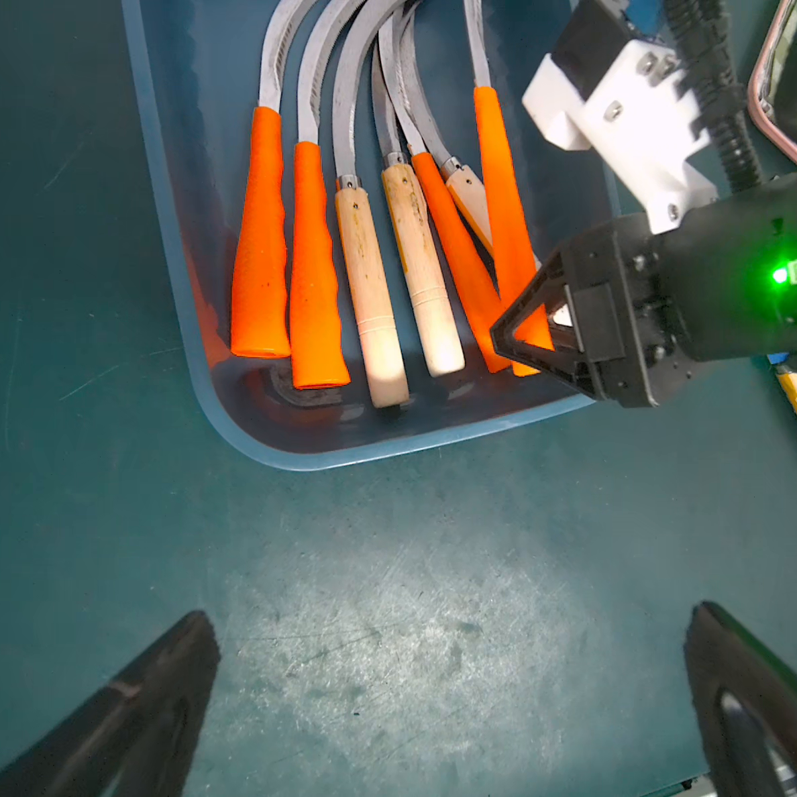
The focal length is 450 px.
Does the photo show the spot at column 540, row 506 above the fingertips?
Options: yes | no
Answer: yes
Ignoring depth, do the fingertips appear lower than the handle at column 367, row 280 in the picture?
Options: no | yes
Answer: yes
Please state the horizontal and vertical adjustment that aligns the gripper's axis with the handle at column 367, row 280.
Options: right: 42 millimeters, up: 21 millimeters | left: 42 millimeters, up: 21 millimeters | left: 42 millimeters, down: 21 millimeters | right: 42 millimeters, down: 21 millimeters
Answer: left: 42 millimeters, up: 21 millimeters
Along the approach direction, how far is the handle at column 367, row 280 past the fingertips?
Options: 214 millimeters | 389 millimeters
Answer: 214 millimeters
